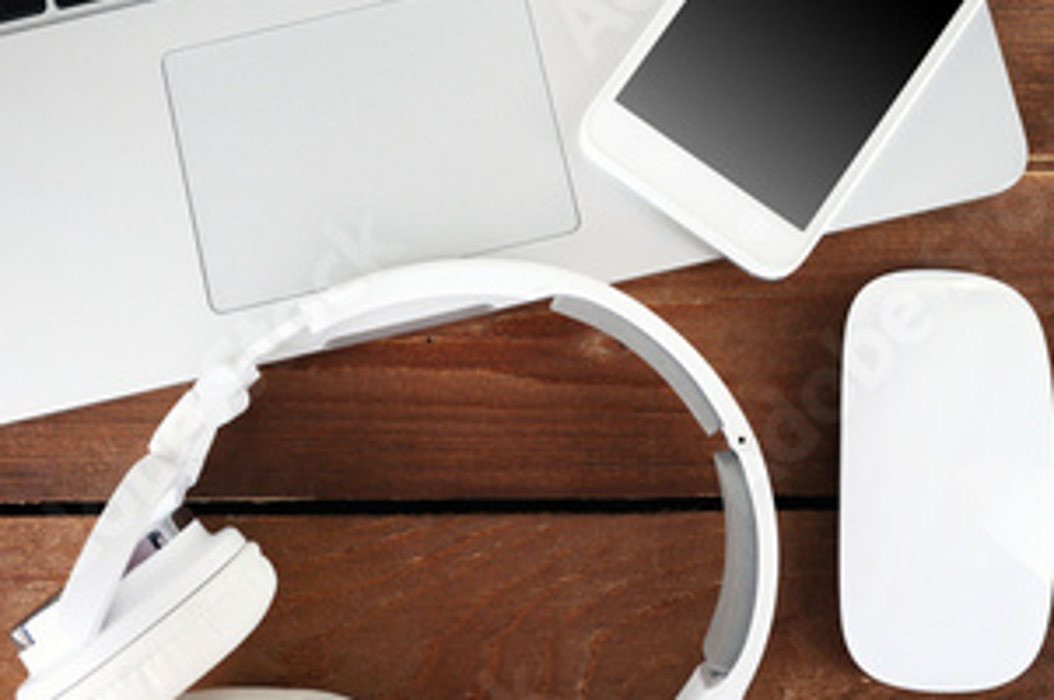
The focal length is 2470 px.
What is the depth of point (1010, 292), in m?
0.687
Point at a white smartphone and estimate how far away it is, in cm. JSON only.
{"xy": [817, 15], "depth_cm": 69.2}
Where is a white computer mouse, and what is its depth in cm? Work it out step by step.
Location: (947, 481)
Edges: (943, 271), (947, 691)
Size in the image = sqrt((947 - 943)^2 + (691 - 271)^2) = 420 px
Real size ≈ 11.5 cm
Distance = focal length * real size / size in the image = 2470 * 11.5 / 420 = 67.6 cm
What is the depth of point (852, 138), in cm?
68.4
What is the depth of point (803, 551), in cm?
70.2
